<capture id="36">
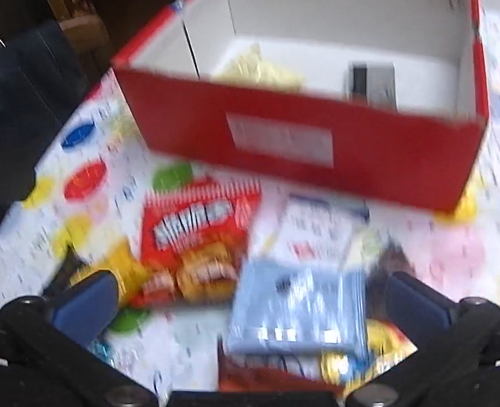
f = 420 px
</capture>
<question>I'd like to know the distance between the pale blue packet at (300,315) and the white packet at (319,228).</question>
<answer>In the real scene, the pale blue packet at (300,315) and the white packet at (319,228) are separated by 7.5 centimeters, point to point.</answer>
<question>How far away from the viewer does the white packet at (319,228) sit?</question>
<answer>From the lens, the white packet at (319,228) is about 30.5 centimeters away.</answer>
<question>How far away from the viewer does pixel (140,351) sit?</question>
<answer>Looking through the camera, pixel (140,351) is about 28.7 centimeters away.</answer>
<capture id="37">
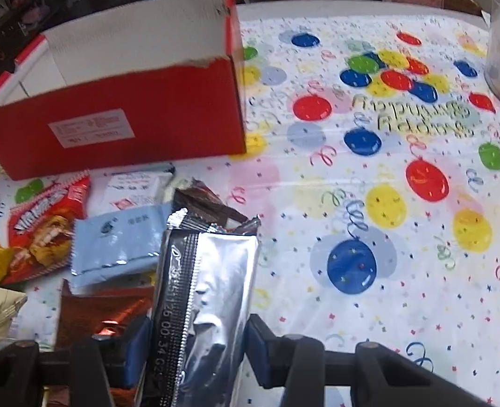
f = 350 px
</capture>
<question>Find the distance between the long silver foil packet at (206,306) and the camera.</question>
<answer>The camera is separated from the long silver foil packet at (206,306) by 13.3 centimeters.</answer>
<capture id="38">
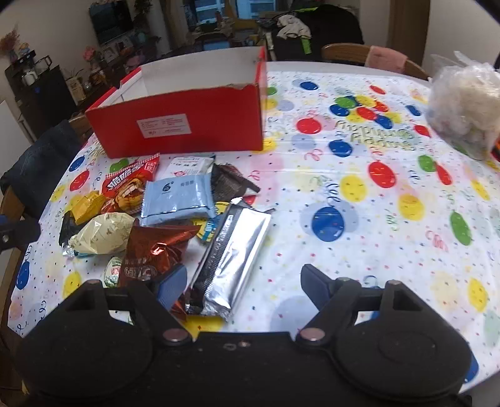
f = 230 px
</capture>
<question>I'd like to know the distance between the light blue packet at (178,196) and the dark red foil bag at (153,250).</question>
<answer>The direct distance between the light blue packet at (178,196) and the dark red foil bag at (153,250) works out to 8.1 centimeters.</answer>
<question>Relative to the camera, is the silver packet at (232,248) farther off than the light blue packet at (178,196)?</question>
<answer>no</answer>
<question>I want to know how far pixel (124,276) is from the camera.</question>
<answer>The photo places pixel (124,276) at a depth of 19.3 centimeters.</answer>
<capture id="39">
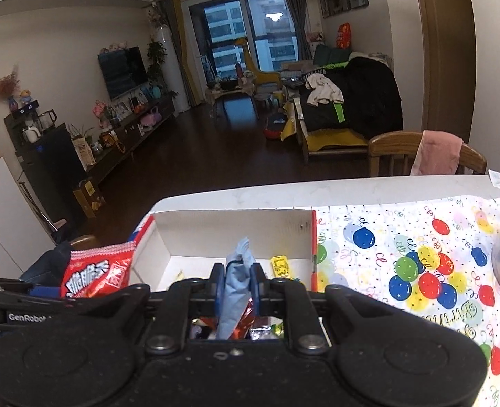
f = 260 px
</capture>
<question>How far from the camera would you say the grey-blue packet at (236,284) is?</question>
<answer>In this image, the depth of the grey-blue packet at (236,284) is roughly 13.1 centimeters.</answer>
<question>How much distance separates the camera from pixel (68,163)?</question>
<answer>The distance from the camera to pixel (68,163) is 189.2 centimeters.</answer>
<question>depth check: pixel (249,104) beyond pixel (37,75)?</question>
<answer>yes</answer>
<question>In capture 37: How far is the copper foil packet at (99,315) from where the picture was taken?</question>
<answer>Along the camera's viewing axis, the copper foil packet at (99,315) is 18.8 centimeters out.</answer>
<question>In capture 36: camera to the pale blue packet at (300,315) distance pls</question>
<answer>The pale blue packet at (300,315) sits 25.5 centimeters from the camera.</answer>
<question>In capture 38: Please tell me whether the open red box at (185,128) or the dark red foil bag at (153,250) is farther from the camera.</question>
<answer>Between the open red box at (185,128) and the dark red foil bag at (153,250), the more distant from the lens is the open red box.</answer>
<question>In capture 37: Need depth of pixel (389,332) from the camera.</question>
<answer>The depth at pixel (389,332) is 21.6 centimeters.</answer>
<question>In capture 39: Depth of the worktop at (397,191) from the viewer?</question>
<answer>The range from the camera to the worktop at (397,191) is 52.8 centimeters.</answer>
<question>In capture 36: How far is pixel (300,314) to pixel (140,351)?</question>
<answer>From pixel (300,314) to pixel (140,351) it is 12.2 centimeters.</answer>
